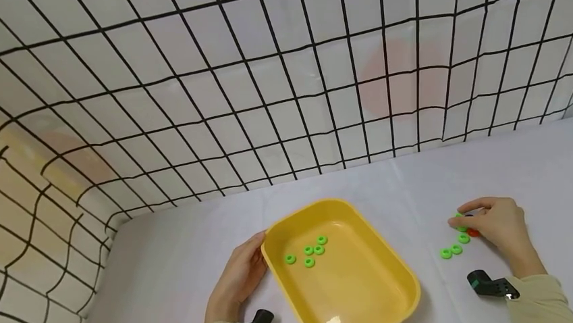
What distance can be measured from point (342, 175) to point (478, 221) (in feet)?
0.91

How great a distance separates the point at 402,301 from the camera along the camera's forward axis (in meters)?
0.42

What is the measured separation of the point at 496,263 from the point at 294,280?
0.30 m

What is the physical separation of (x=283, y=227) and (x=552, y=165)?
0.49m

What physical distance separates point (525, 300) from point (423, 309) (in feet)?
0.43

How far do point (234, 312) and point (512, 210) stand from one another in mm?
428

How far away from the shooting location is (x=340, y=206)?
1.651ft

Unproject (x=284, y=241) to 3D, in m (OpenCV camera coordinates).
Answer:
(-0.002, 0.151, 0.546)

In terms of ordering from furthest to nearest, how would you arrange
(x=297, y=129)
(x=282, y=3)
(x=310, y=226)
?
(x=297, y=129) → (x=310, y=226) → (x=282, y=3)

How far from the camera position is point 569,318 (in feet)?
1.01

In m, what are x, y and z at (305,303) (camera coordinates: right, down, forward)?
(0.028, 0.233, 0.461)

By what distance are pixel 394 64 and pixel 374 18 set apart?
8.6 cm

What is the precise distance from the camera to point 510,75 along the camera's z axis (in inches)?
20.75

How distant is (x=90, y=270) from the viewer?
1.944 feet

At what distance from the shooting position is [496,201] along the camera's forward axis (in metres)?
0.44

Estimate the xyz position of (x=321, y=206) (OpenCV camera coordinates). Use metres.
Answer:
(0.057, 0.080, 0.515)

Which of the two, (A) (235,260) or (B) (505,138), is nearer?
(A) (235,260)

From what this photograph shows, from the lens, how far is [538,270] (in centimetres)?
35.4

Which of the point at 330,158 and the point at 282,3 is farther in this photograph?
the point at 330,158

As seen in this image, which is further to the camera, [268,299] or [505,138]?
[505,138]

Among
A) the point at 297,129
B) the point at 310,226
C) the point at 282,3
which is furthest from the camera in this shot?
the point at 297,129

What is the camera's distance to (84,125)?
1.871ft

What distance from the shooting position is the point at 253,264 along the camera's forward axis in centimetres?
51.9
